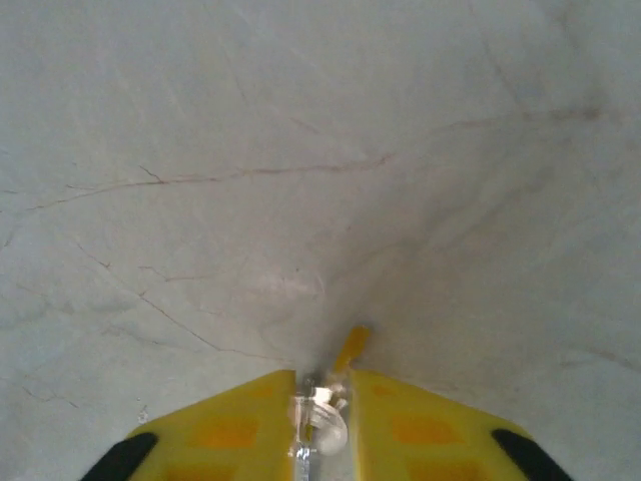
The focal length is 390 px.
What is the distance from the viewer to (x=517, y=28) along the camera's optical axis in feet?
0.215

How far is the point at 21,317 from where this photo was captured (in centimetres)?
15.4

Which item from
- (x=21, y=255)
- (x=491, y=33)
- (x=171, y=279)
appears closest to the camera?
(x=491, y=33)

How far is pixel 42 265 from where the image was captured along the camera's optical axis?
137 mm

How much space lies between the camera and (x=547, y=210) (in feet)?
0.238

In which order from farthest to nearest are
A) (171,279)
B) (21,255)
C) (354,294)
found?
(21,255) → (171,279) → (354,294)

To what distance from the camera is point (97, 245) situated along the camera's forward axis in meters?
0.123

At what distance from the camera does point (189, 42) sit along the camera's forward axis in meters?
0.089

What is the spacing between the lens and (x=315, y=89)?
0.267 feet

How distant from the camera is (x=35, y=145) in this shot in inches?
4.69

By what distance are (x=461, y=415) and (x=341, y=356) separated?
0.126ft

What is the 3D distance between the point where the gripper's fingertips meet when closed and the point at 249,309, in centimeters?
3.0

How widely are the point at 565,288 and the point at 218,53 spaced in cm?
8.7

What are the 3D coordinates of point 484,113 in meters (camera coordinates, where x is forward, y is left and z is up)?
(0.071, -0.031, 0.023)

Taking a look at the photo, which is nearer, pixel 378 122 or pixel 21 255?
pixel 378 122

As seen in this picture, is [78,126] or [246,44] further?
[78,126]

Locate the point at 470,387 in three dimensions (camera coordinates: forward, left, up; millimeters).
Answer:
(90, -36, -34)

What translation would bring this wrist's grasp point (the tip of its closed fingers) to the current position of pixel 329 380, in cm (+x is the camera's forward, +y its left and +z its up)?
(1.3, -0.2, -0.2)

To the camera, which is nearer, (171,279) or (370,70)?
(370,70)

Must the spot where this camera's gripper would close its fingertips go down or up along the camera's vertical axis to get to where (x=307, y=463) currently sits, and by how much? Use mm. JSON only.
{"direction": "down", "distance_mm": 31}

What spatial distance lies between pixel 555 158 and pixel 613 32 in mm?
20

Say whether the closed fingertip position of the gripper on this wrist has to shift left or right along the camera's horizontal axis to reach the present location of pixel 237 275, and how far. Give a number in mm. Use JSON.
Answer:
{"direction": "left", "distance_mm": 22}

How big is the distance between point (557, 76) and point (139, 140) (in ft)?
0.312

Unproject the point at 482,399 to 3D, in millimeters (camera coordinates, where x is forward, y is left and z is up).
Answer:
(90, -38, -36)

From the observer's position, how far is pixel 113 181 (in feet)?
0.366

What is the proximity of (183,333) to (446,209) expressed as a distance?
0.283 feet

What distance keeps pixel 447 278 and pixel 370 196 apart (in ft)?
0.079
